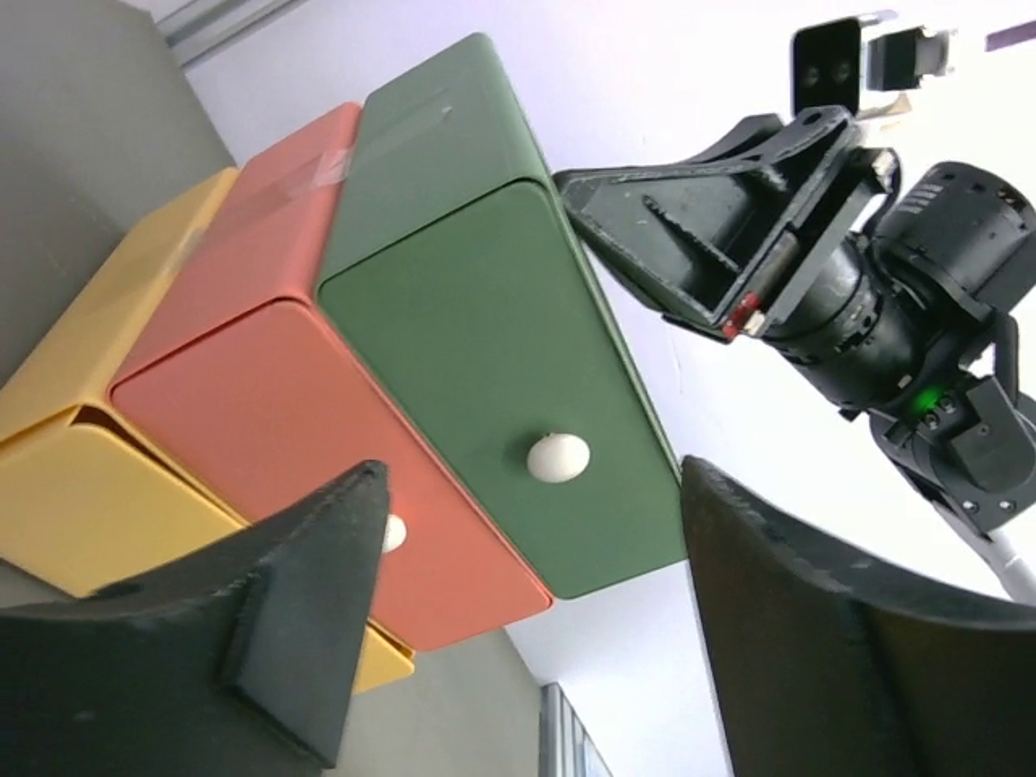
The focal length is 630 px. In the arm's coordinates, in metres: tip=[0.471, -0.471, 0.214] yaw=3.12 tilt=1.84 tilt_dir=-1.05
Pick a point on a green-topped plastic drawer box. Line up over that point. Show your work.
Green-topped plastic drawer box: at (458, 284)
Going straight down, the gripper lands: left of the image
Gap right in the image ≈ -0.045 m (as if seen from straight overhead; perspective puts the point's pixel right of the landing spot)
Gap up in the image ≈ 0.040 m
Image right, in the arm's axes = (cos(yaw), sin(yaw)) = (cos(3.12), sin(3.12)) = (-1.000, 0.022)
Image up, in the arm's axes = (-sin(yaw), cos(yaw)) = (-0.022, -1.000)
Move = gap right * image right + gap up * image up = -0.045 * (-1.000, 0.022) + 0.040 * (-0.022, -1.000) = (0.044, -0.041) m
Target = tip + move = (0.471, -0.471) + (0.044, -0.041) = (0.515, -0.512) m
Distance to move = sqrt(0.044^2 + (-0.041)^2) = 0.060 m
Lined up before moving (within 0.02 m)? 0.060 >= 0.02, so no
